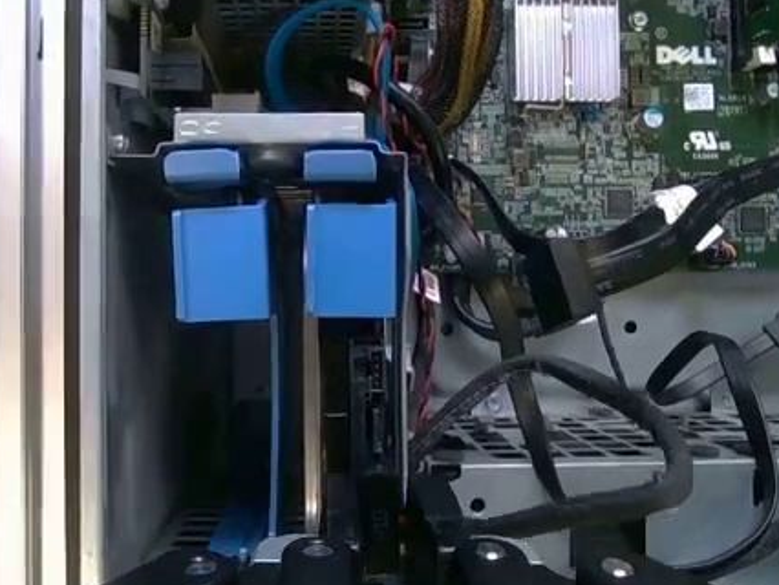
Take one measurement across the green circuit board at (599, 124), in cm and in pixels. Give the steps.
True size: about 13.1 cm
Edges: (509, 211), (729, 2)
Size in pixels = sqrt((729 - 509)^2 + (211 - 2)^2) = 303 px
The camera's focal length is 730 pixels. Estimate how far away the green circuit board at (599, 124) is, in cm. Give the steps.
Distance = focal length * true size / size in pixels = 730 * 13.1 / 303 = 31.6 cm
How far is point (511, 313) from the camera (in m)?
0.197
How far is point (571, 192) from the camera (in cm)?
30.3
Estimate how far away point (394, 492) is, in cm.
16.2
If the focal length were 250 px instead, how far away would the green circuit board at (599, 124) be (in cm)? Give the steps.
Distance = focal length * true size / size in pixels = 250 * 13.1 / 303 = 10.8 cm
